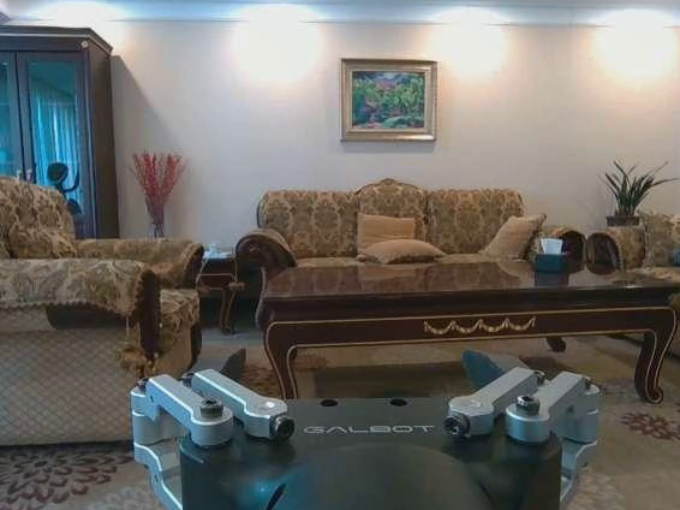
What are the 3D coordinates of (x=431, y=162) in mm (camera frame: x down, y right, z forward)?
(-765, 762, 3948)

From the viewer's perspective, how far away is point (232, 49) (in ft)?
12.139

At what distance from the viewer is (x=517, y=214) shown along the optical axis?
3712 mm

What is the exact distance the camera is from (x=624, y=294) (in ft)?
6.271

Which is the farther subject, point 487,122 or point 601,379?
point 487,122

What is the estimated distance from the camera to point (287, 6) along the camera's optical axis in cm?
371.1

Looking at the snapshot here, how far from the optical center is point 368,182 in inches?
153.95

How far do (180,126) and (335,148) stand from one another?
1248 millimetres

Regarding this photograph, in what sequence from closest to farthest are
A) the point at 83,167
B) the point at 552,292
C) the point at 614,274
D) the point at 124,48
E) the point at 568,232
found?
the point at 552,292 → the point at 614,274 → the point at 568,232 → the point at 83,167 → the point at 124,48

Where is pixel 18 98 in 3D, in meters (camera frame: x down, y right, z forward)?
(-1.089, -2.232, 3.188)

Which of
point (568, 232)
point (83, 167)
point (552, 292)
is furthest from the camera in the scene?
point (83, 167)

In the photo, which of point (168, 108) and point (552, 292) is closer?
point (552, 292)

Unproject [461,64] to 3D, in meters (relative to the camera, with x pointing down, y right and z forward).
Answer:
(-1.572, 1.004, 3.894)

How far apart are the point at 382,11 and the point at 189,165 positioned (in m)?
1.989

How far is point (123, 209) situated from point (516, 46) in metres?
3.482

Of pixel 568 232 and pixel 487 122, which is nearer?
pixel 568 232

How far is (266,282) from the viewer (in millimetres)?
2916

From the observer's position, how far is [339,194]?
11.992ft

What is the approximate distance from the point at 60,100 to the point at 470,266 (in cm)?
299.1

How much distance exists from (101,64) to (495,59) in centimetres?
310.5

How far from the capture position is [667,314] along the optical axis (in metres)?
1.942

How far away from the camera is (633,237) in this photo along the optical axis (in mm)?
2852

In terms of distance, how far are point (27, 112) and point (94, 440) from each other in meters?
2.670
